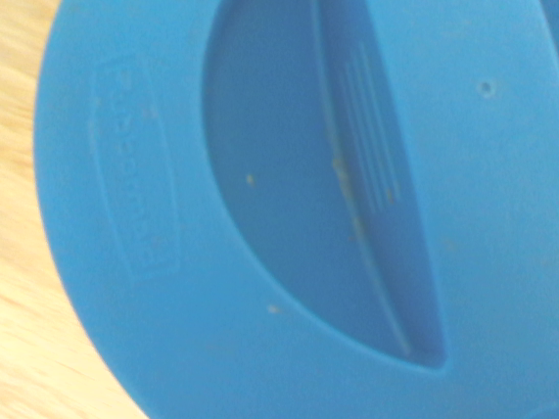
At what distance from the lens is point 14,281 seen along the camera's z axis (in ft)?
1.265

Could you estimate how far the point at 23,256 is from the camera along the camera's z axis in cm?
38.8

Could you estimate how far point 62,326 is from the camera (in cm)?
39.0

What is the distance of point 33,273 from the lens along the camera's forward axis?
1.274 ft

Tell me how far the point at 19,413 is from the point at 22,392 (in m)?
0.013

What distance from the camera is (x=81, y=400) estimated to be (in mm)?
390

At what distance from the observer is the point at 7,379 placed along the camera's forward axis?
381mm

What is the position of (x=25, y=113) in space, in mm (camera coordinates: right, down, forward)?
(-165, -63, 391)

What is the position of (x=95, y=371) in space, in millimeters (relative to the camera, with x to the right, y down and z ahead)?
(-120, 106, 393)

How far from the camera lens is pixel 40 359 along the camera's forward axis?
1.267 feet

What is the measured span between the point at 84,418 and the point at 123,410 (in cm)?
2.5

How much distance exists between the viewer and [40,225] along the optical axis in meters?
0.390
